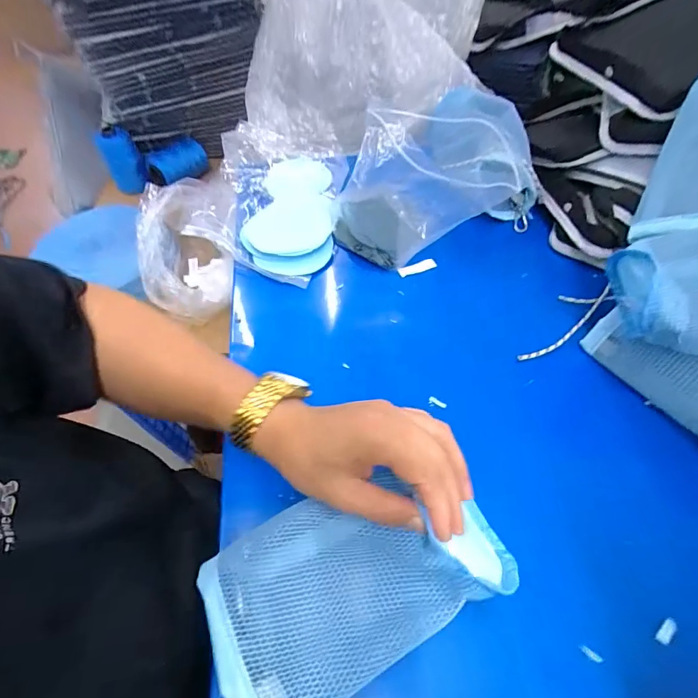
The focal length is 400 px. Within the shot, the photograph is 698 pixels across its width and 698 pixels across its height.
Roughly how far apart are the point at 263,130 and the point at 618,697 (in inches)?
32.26

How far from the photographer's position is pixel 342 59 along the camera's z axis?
632 mm

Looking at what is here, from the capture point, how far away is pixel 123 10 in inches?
24.26

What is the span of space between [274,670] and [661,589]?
0.35m

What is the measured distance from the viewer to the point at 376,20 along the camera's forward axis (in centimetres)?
59.5

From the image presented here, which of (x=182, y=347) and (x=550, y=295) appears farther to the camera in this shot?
(x=550, y=295)

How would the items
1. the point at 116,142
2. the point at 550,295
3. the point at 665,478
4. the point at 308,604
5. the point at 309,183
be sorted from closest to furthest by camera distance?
the point at 308,604 → the point at 665,478 → the point at 550,295 → the point at 309,183 → the point at 116,142

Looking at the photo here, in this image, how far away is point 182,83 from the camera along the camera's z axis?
2.432 ft

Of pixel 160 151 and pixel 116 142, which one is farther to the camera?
pixel 160 151

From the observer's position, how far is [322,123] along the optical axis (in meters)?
0.71

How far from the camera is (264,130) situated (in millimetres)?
673

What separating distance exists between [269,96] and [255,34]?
117 millimetres

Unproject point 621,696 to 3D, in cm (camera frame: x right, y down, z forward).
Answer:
(22.3, 28.4, 32.9)

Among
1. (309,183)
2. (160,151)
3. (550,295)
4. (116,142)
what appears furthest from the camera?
(160,151)

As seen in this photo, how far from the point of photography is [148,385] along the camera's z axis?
0.32 m

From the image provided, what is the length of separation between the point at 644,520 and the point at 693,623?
92 millimetres

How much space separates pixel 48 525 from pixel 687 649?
18.74 inches

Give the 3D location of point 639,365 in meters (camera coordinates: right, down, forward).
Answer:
(0.310, 0.018, 0.431)

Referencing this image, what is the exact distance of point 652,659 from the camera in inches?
13.25

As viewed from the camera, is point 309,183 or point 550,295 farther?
point 309,183

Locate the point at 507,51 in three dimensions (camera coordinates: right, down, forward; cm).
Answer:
(28.4, -53.4, 72.4)

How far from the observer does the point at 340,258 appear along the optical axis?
0.59 m

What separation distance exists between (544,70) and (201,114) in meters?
0.66
